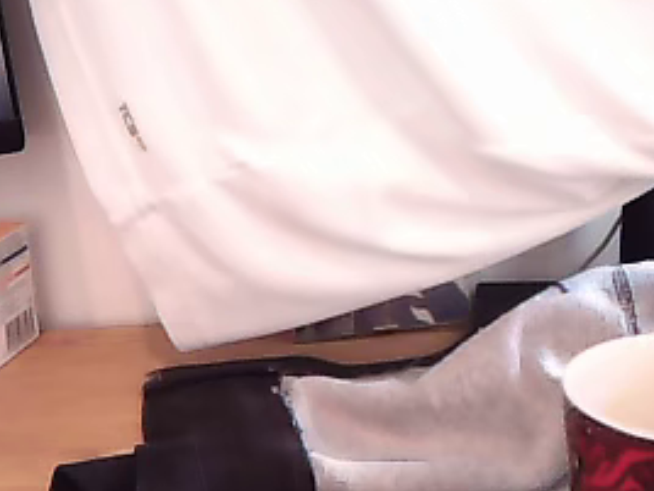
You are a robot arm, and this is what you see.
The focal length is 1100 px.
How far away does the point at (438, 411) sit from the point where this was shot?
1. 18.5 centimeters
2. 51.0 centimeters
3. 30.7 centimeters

2

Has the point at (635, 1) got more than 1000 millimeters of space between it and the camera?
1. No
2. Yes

1

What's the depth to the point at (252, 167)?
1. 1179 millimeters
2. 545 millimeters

2

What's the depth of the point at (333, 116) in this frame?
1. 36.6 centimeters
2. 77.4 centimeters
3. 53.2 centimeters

3

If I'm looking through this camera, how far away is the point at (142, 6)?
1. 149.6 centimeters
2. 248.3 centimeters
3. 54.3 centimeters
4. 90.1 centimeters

3

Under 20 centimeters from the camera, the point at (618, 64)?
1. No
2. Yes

1

